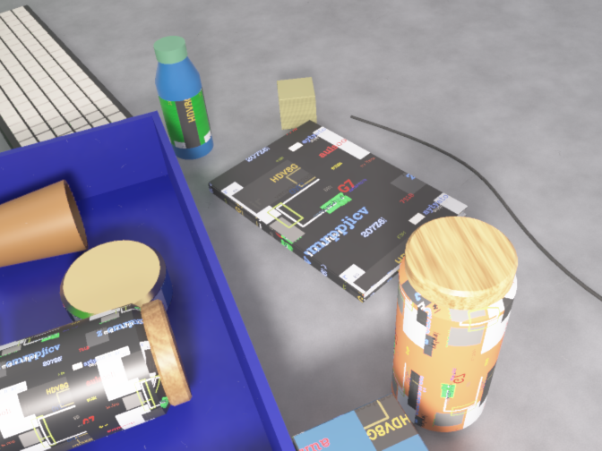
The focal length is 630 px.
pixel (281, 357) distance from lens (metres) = 0.478
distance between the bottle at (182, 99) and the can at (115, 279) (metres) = 0.203
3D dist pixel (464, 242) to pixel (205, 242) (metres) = 0.200
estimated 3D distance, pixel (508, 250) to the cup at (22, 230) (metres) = 0.388
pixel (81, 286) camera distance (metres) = 0.492
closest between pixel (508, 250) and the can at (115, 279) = pixel (508, 250)
